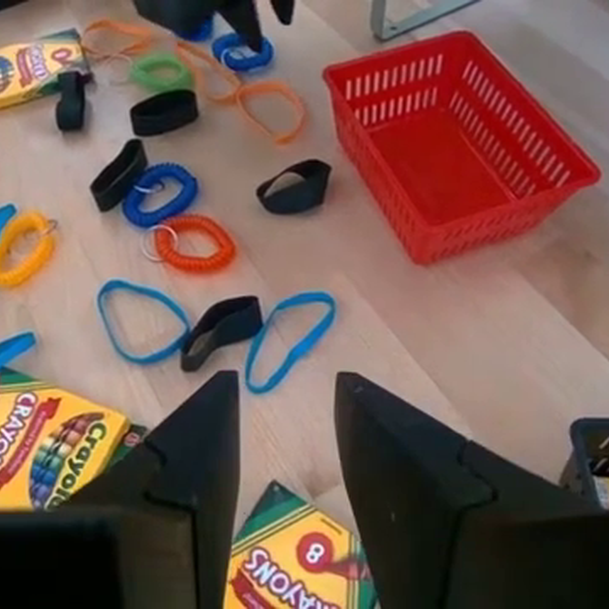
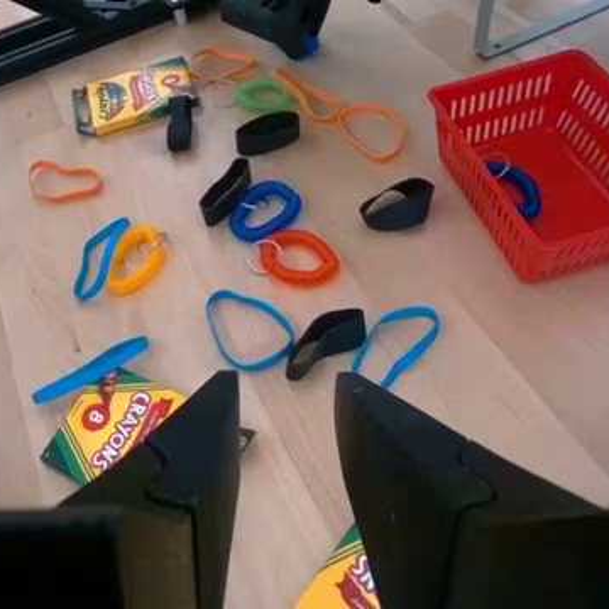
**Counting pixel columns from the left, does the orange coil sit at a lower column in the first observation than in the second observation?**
yes

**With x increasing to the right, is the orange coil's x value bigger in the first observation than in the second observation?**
no

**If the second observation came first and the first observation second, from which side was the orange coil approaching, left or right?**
right

